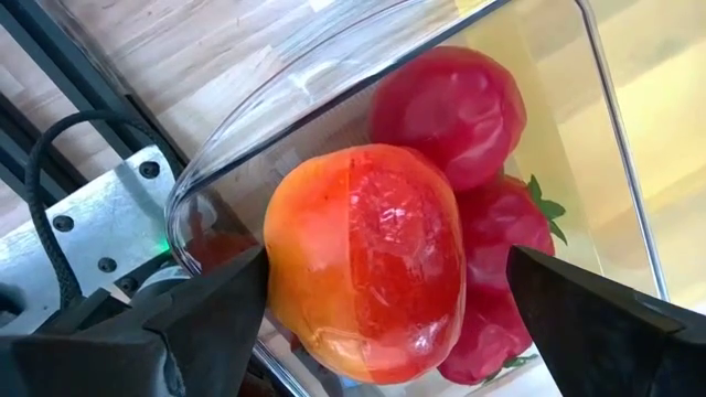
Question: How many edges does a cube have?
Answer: A cube has twelve edges.

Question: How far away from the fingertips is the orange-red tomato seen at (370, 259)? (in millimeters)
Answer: 22

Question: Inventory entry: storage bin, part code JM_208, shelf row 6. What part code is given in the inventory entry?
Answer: The part code is JM_208.

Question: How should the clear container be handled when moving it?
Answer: Hold it firmly by opposite sides and keep it level so that nothing rolls out.

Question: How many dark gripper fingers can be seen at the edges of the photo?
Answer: There are two dark gripper fingers.

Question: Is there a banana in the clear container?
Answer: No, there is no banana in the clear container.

